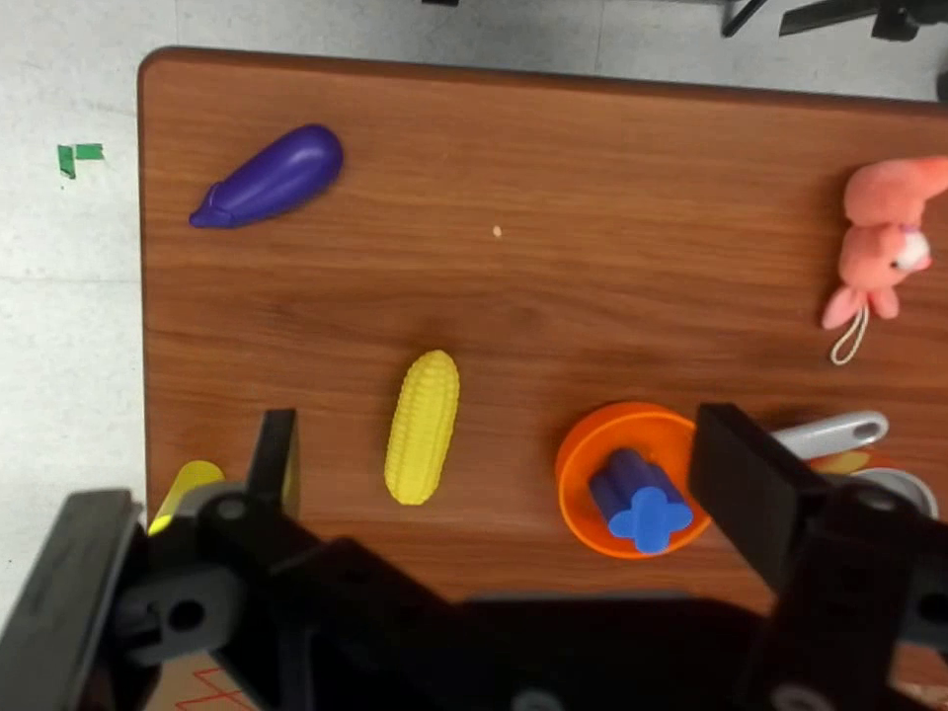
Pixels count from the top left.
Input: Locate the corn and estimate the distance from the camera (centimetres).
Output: (422, 428), 39.0 cm
